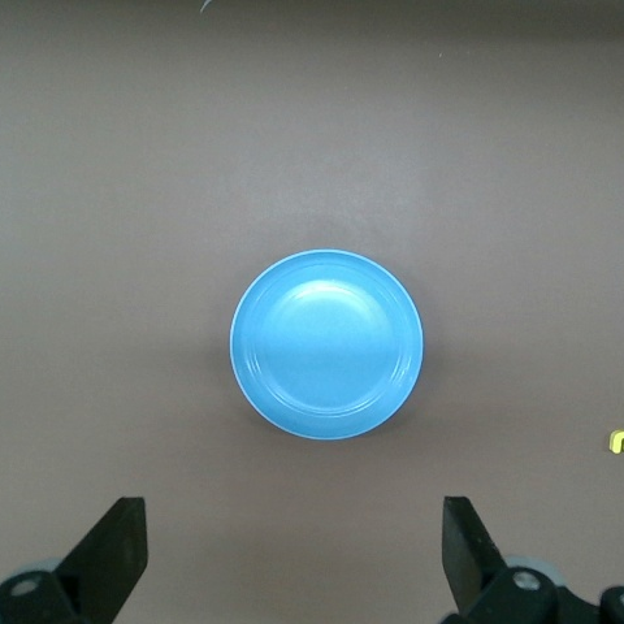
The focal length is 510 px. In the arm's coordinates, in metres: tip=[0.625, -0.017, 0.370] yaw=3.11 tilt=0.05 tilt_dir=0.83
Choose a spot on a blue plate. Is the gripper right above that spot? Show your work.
Blue plate: at (325, 328)
Spot straight below the gripper: (329, 332)
Offset right in the image ≈ -0.004 m
Offset up in the image ≈ 0.005 m
Image right, in the arm's axes = (cos(yaw), sin(yaw)) = (cos(3.11), sin(3.11)) = (-1.000, 0.032)
Image up, in the arm's axes = (-sin(yaw), cos(yaw)) = (-0.032, -1.000)
Move = offset right × image right + offset up × image up = -0.004 × (-1.000, 0.032) + 0.005 × (-0.032, -1.000) = (0.004, -0.005) m
New position = tip + move = (0.625, -0.017) + (0.004, -0.005) = (0.629, -0.022) m
Length of the move = √(0.004² + (-0.005)²) = 0.006 m
Lined up (within 0.02 m)? 0.006 < 0.02, so yes
